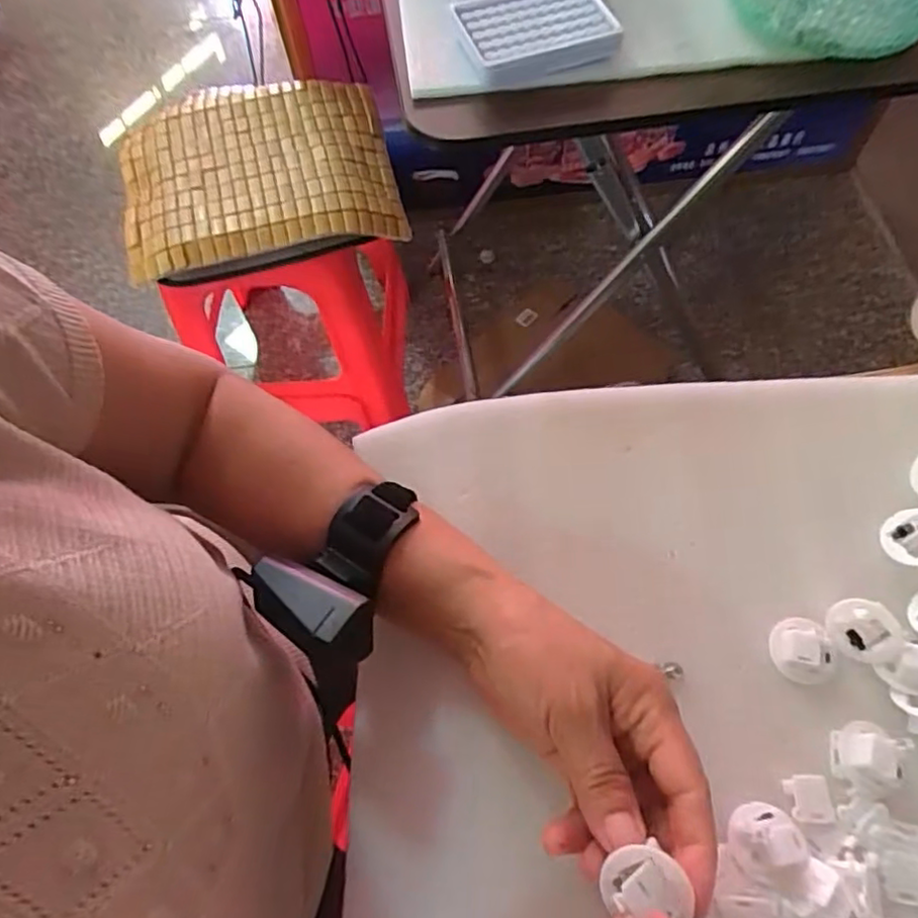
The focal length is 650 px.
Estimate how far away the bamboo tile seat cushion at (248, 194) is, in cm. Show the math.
Edges: (124, 202), (387, 150)
Physical size ~ 37.1 cm
Size in pixels = sqrt((387 - 124)**2 + (202 - 150)**2) = 268 px
Distance = focal length * physical size / size in pixels = 650 * 37.1 / 268 = 90.0 cm
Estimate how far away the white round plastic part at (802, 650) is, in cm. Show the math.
Edges: (803, 617), (803, 685)
Physical size ~ 3.4 cm
Size in pixels = 685 - 617 = 68 px
Distance = focal length * physical size / size in pixels = 650 * 3.4 / 68 = 32.5 cm
